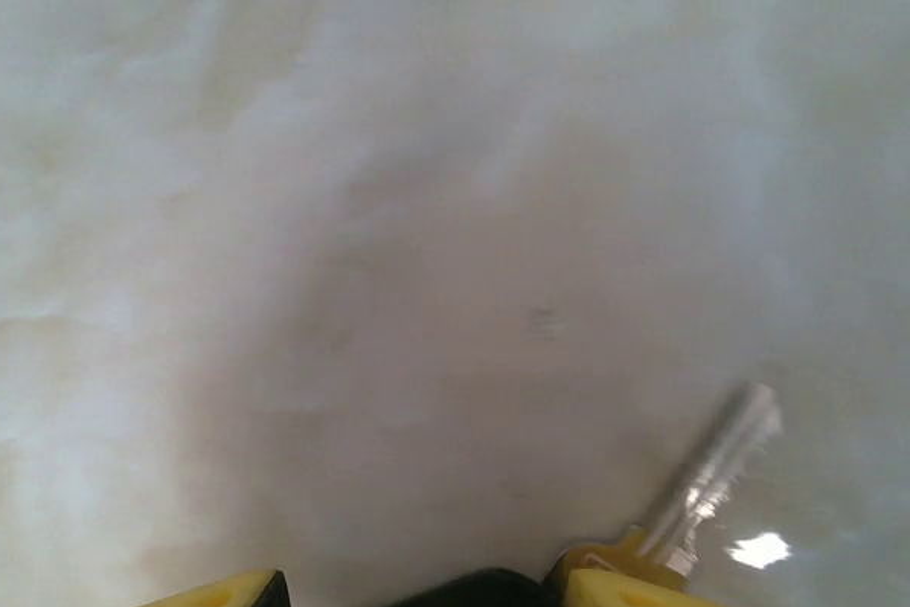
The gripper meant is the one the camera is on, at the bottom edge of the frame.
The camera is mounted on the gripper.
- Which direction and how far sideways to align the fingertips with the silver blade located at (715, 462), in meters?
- 0.043m to the right
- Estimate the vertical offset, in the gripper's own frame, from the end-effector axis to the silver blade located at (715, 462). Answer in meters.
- 0.021m up
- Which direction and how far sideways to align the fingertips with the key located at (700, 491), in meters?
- 0.041m to the right
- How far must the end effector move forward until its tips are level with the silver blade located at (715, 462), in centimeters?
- Roughly 0.6cm
